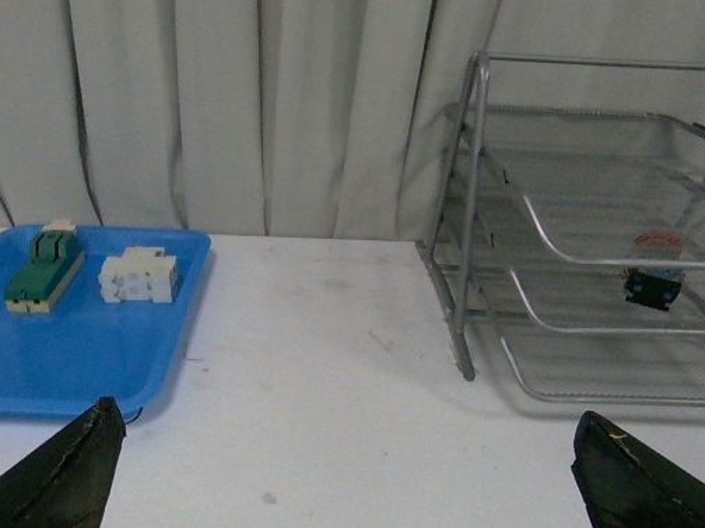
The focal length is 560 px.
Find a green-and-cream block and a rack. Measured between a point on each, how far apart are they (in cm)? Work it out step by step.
Green-and-cream block: pixel (42, 271), depth: about 59.8 cm
Rack: pixel (465, 312), depth: about 55.4 cm
Offset across the image: about 44.1 cm
Depth offset = 59.8 - 55.4 = 4.4 cm
Distance = sqrt(offset across the image^2 + depth offset^2) = sqrt(44.1^2 + 4.4^2) = 44.3 cm
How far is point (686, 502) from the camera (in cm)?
7.5
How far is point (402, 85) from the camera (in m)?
0.625
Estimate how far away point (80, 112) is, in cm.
67.0
